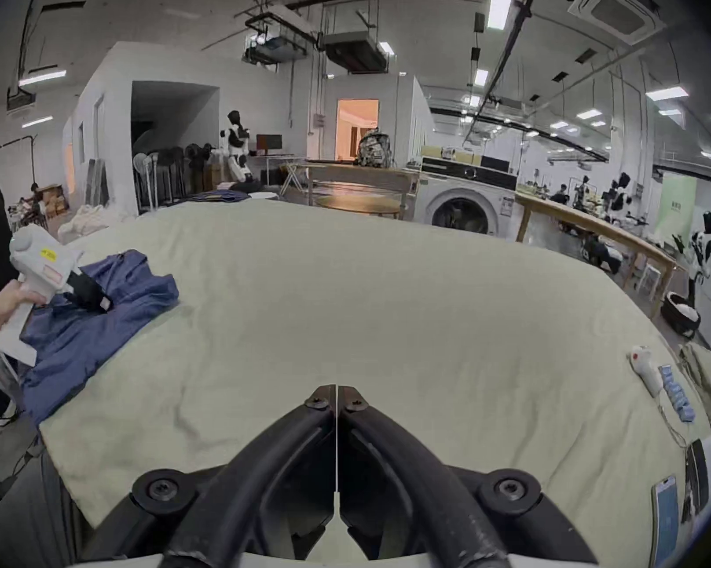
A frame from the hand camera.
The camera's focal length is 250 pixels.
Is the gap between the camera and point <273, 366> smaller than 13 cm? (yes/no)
No
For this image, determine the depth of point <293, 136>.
Approximately 553 cm
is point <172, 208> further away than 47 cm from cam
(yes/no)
Yes
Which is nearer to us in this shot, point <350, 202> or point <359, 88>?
Point <350, 202>
